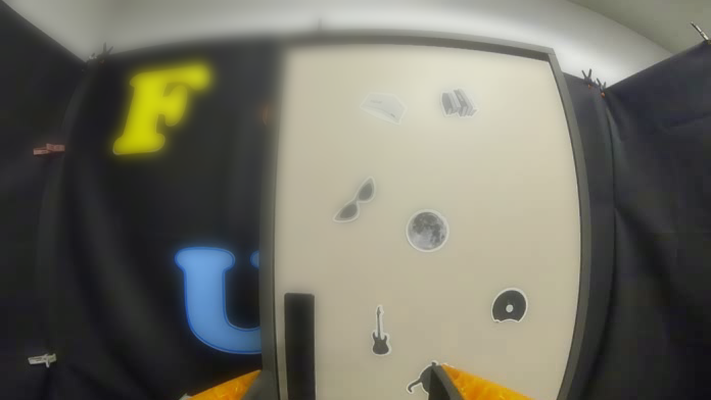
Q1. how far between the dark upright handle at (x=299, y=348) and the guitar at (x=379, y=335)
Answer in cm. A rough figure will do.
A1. 9 centimeters

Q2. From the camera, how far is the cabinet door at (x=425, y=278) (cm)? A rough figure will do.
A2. 33 centimeters

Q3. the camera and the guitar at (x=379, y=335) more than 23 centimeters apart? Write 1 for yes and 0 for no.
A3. 1

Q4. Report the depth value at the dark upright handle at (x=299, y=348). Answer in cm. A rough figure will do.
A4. 33 centimeters

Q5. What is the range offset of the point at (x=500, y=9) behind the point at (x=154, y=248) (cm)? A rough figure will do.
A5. 35 centimeters

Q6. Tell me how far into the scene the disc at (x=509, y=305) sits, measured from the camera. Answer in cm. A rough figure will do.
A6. 32 centimeters

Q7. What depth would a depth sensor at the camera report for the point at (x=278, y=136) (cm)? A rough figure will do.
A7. 37 centimeters

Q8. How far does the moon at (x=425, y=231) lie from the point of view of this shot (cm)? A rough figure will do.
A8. 34 centimeters

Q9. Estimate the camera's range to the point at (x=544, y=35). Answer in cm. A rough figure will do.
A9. 108 centimeters

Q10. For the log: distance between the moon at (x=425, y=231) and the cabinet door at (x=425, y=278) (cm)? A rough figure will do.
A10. 6 centimeters

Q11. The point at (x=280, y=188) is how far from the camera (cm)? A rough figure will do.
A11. 36 centimeters

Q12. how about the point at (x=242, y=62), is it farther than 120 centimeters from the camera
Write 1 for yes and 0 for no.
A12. 0

